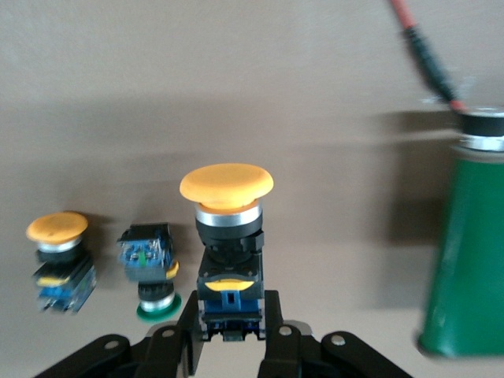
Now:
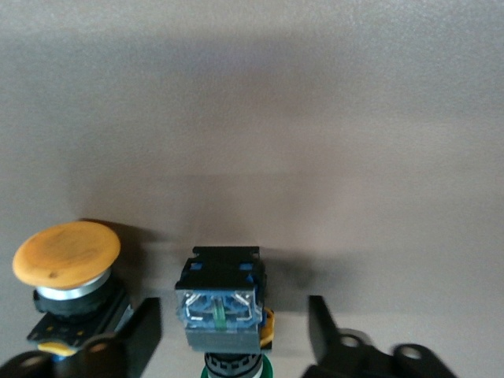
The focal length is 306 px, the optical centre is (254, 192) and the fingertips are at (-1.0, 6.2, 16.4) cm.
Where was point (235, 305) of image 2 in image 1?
[150, 249]
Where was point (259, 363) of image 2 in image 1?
[170, 291]
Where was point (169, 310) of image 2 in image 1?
[116, 260]
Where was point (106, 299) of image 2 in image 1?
[79, 255]
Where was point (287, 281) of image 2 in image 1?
[185, 246]
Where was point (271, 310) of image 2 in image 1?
[177, 261]
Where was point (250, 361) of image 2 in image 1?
[163, 287]
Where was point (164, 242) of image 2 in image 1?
[113, 223]
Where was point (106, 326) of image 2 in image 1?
[78, 272]
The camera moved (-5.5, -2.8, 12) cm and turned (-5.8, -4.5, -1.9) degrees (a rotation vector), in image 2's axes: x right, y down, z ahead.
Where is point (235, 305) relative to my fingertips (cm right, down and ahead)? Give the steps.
Same point in image 1: (150, 249)
Lens distortion: small
Corrected for the turn = (150, 249) rotated by (5.8, 4.5, 1.9) degrees = (176, 214)
Parallax in y = 214 - 305 = -91 px
Pixels from centre = 214 - 192 = 22 px
Depth = (focal length × move down - pixels from centre × move ahead) / parallax = (306 × (-2.8) - 22 × 12) / (-91) = (-856.8 - 264) / (-91) = -1120.8 / (-91) = 12.3 cm
Right of the camera = (x - centre x) × depth / focal length = (235 - 254) × 12.3 / 306 = -0.8 cm
Down from the camera = (y - centre y) × depth / focal length = (305 - 192) × 12.3 / 306 = 4.5 cm
Offset = (right, down, depth) - fingertips = (-0.8, 4.5, 12.3) - (-1.0, 6.2, 16.4) = (0.2, -1.7, -4.1) cm
Between the fingers? no
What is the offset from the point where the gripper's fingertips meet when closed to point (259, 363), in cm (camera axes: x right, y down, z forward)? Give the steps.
Same point in image 1: (170, 291)
Lens distortion: small
Corrected for the turn = (170, 291) rotated by (5.8, 4.5, 1.9) degrees = (195, 254)
Parallax in y = 254 - 363 = -109 px
Pixels from centre = 254 - 192 = 62 px
Depth = (focal length × move down - pixels from centre × move ahead) / parallax = (306 × (-2.8) - 62 × 12) / (-109) = (-856.8 - 744) / (-109) = -1600.8 / (-109) = 14.7 cm
Right of the camera = (x - centre x) × depth / focal length = (259 - 254) × 14.7 / 306 = 0.2 cm
Down from the camera = (y - centre y) × depth / focal length = (363 - 192) × 14.7 / 306 = 8.2 cm
Offset = (right, down, depth) - fingertips = (0.2, 8.2, 14.7) - (-1.0, 6.2, 16.4) = (1.2, 2.0, -1.7) cm
Between the fingers? no
